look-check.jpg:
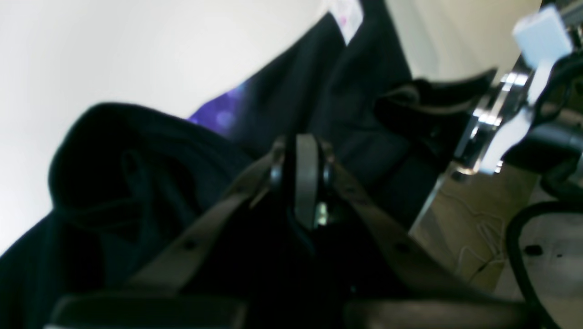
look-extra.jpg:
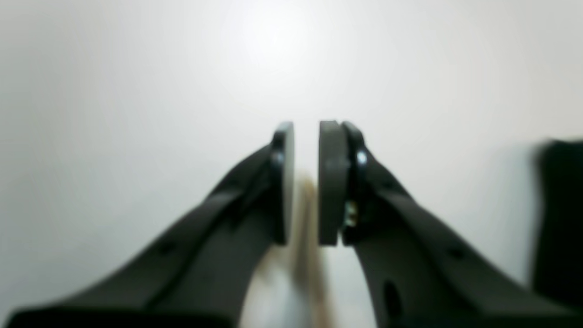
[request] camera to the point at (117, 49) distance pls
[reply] approximately 146 mm
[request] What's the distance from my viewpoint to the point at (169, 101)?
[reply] approximately 148 mm
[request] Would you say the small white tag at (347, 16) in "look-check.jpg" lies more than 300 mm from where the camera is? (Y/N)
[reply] N
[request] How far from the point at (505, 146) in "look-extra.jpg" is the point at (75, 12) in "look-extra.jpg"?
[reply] approximately 238 mm
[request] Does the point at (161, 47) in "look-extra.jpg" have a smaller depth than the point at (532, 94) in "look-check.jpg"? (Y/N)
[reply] Y
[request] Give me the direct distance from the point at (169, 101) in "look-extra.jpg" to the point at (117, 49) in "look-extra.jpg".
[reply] approximately 35 mm
